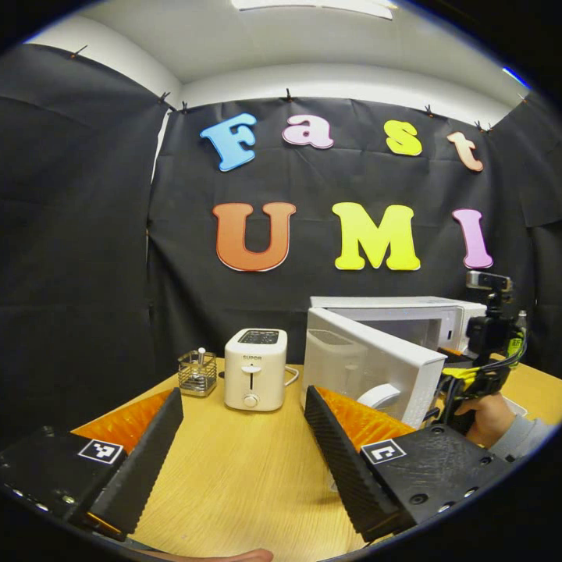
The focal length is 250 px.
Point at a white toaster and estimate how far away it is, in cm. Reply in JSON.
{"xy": [258, 344], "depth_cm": 47.2}
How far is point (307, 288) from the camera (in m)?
0.868
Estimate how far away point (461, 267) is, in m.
0.737
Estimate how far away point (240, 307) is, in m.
0.909
